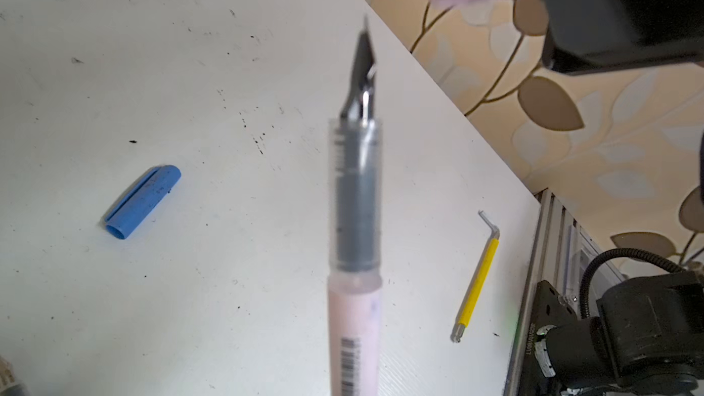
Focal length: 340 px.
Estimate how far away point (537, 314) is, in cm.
40.5
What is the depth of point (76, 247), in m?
0.196
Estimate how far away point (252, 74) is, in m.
0.323
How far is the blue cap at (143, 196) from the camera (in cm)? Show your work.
Physical span ≈ 5.7 cm
Edges: (110, 233), (172, 165)
Span in pixels = √((172 - 110)² + (233 - 165)²) = 92 px
Distance from the camera = focal length × physical span / span in pixels = 340 × 5.7 / 92 = 21.1 cm
